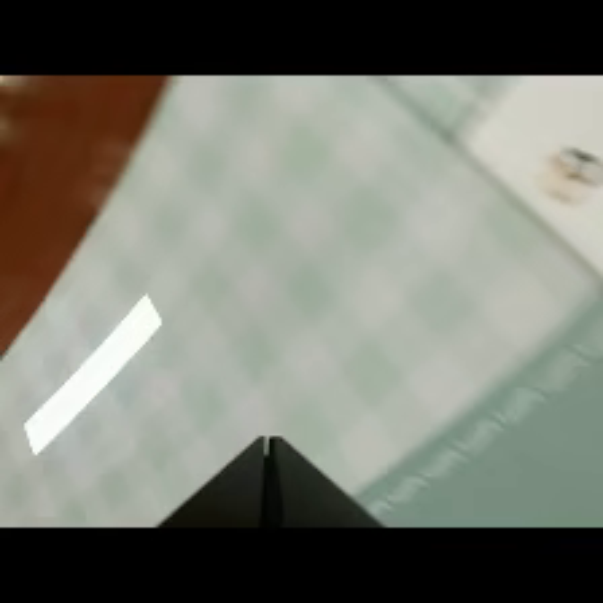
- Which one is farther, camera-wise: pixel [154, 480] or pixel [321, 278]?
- My answer is pixel [154, 480].
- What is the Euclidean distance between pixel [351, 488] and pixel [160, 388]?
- ~8.7 in
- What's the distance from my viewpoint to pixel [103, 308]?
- About 25.6 in.
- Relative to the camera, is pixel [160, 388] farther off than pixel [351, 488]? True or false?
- True.
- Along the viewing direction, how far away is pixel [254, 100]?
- 21.5 in or so.
